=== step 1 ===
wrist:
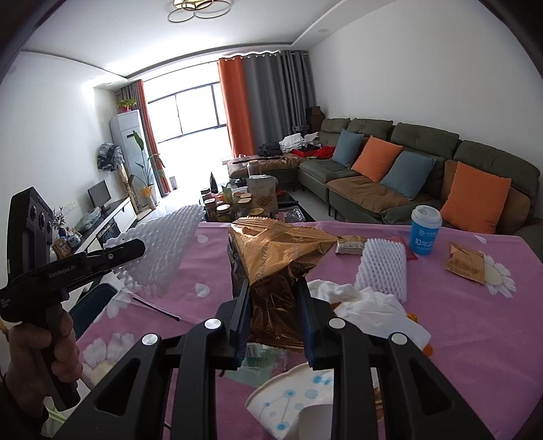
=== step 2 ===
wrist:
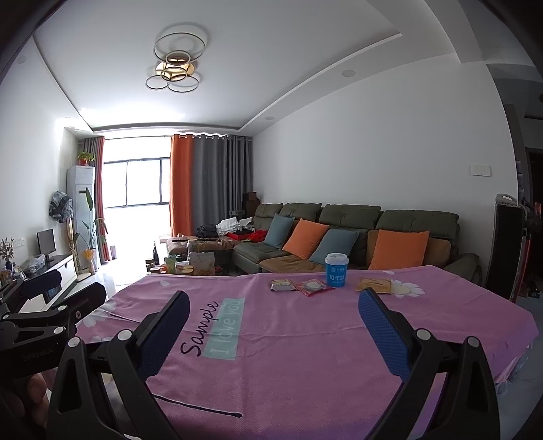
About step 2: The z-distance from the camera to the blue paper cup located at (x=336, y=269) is 488 millimetres.
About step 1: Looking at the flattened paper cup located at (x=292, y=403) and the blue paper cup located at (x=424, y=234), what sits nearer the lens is the flattened paper cup.
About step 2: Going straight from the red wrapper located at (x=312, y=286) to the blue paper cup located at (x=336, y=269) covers 71 millimetres.
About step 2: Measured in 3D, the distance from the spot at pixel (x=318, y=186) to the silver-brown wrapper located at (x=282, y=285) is 2270 millimetres.
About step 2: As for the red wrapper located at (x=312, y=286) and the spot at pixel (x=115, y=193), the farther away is the spot at pixel (x=115, y=193).
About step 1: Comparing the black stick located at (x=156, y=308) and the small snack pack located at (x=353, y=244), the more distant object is the small snack pack.
